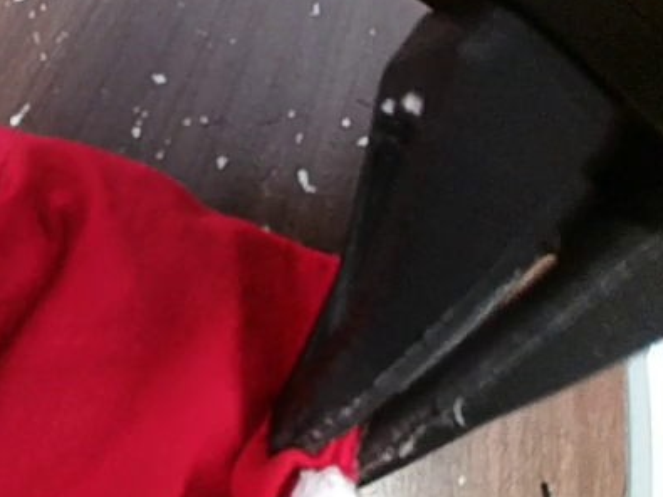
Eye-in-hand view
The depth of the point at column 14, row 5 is 0.128 m.
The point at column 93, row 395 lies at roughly 0.090 m from the camera.
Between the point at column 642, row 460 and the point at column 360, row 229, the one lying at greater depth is the point at column 642, row 460.
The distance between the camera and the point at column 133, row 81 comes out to 0.132 m.
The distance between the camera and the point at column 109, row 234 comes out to 0.102 m.
